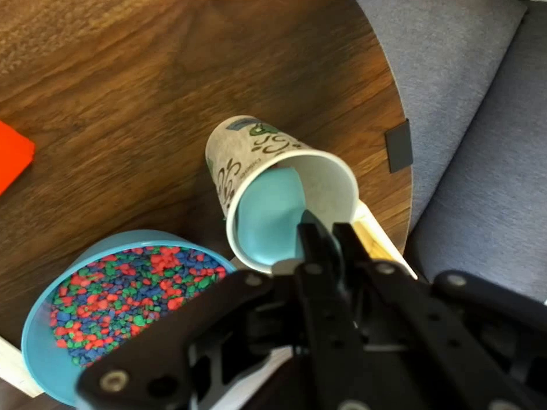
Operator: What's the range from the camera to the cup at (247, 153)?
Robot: Approx. 25.8 cm
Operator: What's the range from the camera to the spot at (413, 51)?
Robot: Approx. 111.3 cm
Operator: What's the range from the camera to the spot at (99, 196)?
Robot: Approx. 32.7 cm
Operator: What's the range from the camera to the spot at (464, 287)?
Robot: Approx. 12.0 cm
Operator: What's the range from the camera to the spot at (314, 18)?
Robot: Approx. 32.7 cm
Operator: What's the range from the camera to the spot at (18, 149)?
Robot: Approx. 26.3 cm
